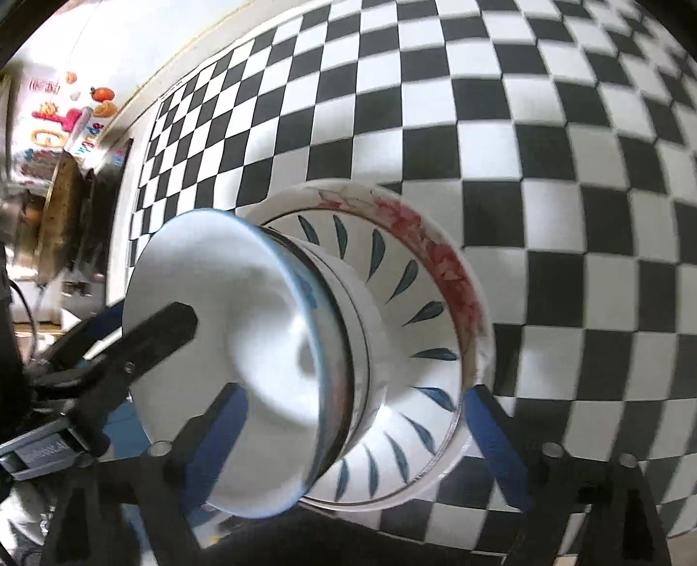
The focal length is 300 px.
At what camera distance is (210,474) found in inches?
2.89

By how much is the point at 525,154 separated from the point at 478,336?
0.112 meters

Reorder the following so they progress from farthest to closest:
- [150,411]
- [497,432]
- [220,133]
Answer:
[220,133] > [150,411] > [497,432]

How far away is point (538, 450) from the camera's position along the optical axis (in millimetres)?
65

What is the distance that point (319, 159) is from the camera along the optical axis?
21.3 centimetres

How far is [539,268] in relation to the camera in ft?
0.464

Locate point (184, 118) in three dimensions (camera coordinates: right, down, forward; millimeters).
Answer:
(-232, -237, 334)

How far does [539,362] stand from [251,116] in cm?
31.5

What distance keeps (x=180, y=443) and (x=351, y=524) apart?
0.634 feet

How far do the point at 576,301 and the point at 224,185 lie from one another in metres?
0.299

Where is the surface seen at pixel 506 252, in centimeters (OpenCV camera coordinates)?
(8.7, -1.8, 15.1)

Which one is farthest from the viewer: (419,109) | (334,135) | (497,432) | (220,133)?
(220,133)

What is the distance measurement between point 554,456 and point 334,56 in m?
0.304

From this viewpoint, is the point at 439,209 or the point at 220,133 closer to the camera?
the point at 439,209

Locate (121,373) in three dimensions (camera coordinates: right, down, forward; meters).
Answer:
(-0.084, 0.031, 0.084)

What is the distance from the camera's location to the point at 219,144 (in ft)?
0.917

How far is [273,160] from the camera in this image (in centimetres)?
23.6

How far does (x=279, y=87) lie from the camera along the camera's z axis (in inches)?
9.54

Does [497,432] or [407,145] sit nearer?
[497,432]

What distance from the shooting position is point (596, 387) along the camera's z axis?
0.119 meters

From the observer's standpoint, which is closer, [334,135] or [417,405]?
[417,405]

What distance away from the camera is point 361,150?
0.197 meters

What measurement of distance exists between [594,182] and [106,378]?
0.822 ft
